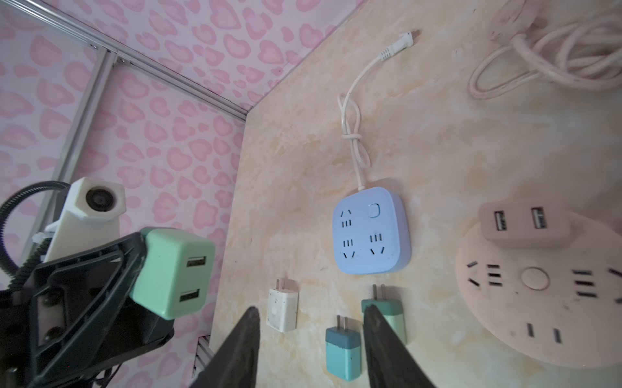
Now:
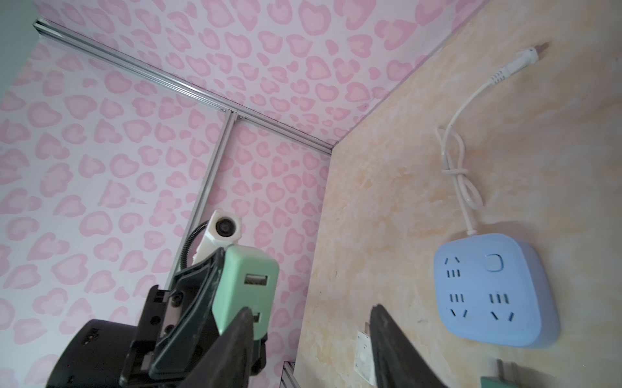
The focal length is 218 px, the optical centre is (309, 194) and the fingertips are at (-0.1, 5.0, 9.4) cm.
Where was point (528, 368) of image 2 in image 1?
[391, 286]
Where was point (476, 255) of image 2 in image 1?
[363, 206]
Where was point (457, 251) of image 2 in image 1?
[350, 204]
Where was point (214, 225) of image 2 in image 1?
[83, 197]
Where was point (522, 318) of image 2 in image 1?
[389, 249]
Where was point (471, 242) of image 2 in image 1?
[360, 196]
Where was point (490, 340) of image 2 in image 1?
[369, 271]
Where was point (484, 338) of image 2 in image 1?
[365, 271]
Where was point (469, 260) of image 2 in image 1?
[358, 211]
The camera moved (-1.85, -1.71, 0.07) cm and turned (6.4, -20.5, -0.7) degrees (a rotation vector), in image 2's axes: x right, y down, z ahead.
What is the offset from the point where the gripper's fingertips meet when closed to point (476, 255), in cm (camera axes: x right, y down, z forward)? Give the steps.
Same point in image 1: (363, 206)
Lens distortion: small, but non-square pixels can throw off triangulation
Depth by eye: about 23.7 cm
Right of the camera: about 18.2 cm
Down from the camera: about 6.2 cm
From the fingertips = (right, down, depth) - fingertips = (18.2, 6.2, 23.7) - (-0.1, 5.0, 9.4) = (18.3, 1.2, 14.3) cm
Would closing now pinch that exact spot? no
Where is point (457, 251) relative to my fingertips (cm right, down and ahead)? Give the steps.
Same point in image 1: (350, 204)
Lens distortion: small, but non-square pixels can throw off triangulation
Depth by eye: about 25.7 cm
Right of the camera: about 17.6 cm
Down from the camera: about 6.2 cm
From the fingertips = (right, down, depth) - fingertips = (17.6, 6.2, 25.7) - (-0.1, 5.0, 9.4) = (17.7, 1.2, 16.3) cm
Would closing now pinch that exact spot? no
